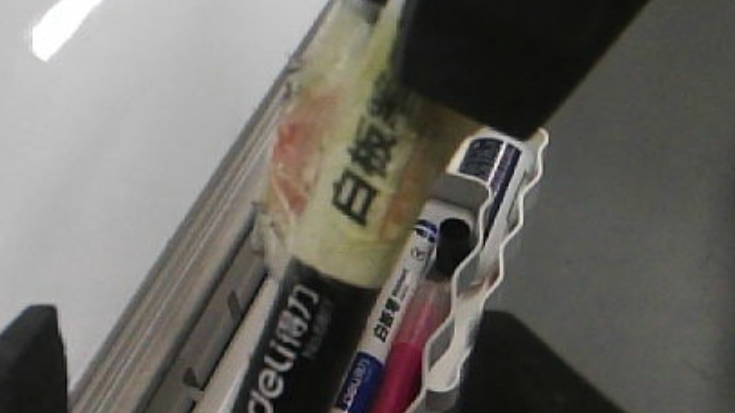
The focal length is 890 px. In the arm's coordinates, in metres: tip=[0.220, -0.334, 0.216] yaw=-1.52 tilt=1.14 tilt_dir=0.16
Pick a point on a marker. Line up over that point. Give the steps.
Marker: pixel (294, 361)
Where the gripper would land: (262, 371)
Gap right in the picture ≈ 0.007 m
Gap up in the picture ≈ -0.007 m
Picture right, in the arm's axes = (cos(yaw), sin(yaw)) = (cos(-1.52), sin(-1.52)) = (0.051, -0.999)
Picture up, in the arm's axes = (-sin(yaw), cos(yaw)) = (0.999, 0.051)
Move = gap right × picture right + gap up × picture up = 0.007 × (0.051, -0.999) + (-0.007) × (0.999, 0.051) = (-0.007, -0.007) m
Goal = tip + move = (0.220, -0.334) + (-0.007, -0.007) = (0.213, -0.341) m
Distance to move = √((-0.007)² + (-0.007)²) = 0.010 m
Lined up to begin with (within 0.02 m)? 0.010 < 0.02, so yes
